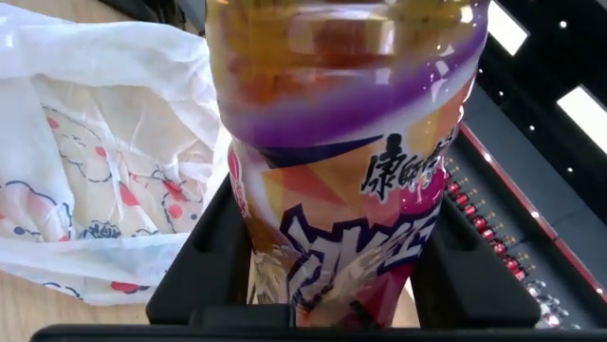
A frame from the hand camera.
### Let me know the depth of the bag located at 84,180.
11.1 in

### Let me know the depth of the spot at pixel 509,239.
82.0 in

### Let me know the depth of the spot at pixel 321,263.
3.1 in

